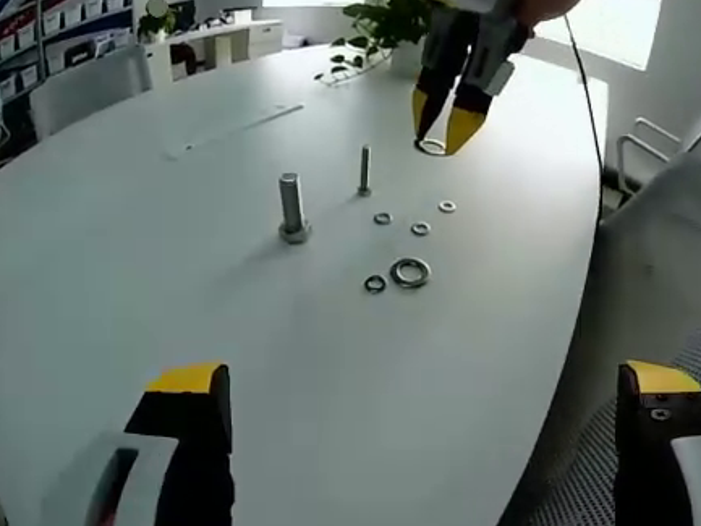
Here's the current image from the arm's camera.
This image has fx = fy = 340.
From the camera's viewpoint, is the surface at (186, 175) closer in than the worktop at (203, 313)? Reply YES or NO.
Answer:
NO
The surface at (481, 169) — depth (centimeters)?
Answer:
Around 45.5 cm.
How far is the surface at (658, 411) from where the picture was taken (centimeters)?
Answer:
Approximately 5.8 cm.
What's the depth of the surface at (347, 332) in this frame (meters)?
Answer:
The camera is 0.264 m from the surface at (347, 332).
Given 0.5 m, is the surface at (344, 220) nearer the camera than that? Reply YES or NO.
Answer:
YES
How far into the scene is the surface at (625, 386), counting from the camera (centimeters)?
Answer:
7.6 cm or so.
